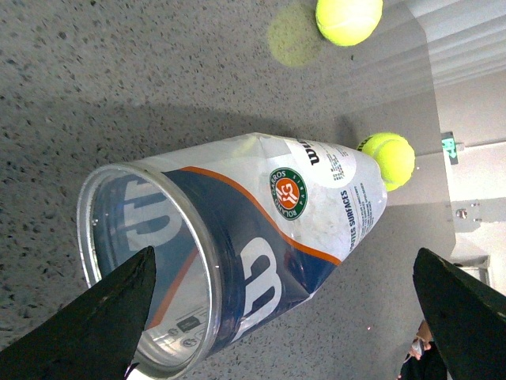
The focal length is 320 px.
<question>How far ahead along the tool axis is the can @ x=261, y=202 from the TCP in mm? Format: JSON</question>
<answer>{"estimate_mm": 36}</answer>
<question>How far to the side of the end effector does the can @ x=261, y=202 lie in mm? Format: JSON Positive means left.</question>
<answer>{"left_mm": 5}</answer>
